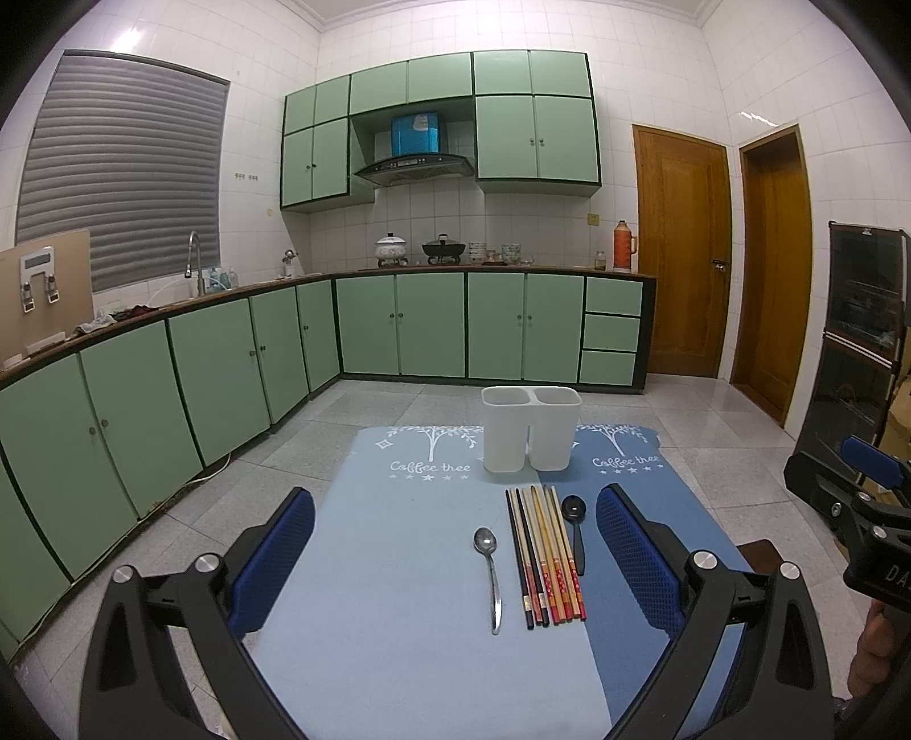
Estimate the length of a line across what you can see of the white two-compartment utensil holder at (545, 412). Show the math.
True size ~ 14.1 cm
Edges: (484, 429), (575, 429)
Apparent size = 575 - 484 = 91 px
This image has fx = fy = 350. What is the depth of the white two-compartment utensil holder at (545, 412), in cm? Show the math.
Depth = focal length * true size / apparent size = 350 * 14.1 / 91 = 54.2 cm
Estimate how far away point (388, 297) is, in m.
2.23
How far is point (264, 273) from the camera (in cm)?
219.9
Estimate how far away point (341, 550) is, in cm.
38.4
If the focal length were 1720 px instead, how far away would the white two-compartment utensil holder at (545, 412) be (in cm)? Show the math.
Depth = focal length * true size / apparent size = 1720 * 14.1 / 91 = 266.5 cm
